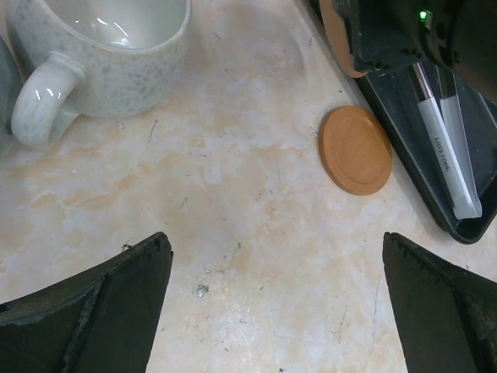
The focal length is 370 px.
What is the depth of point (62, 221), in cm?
22.5
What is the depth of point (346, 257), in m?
0.33
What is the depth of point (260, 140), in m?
0.31
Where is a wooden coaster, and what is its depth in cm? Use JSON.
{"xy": [356, 151], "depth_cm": 35.5}
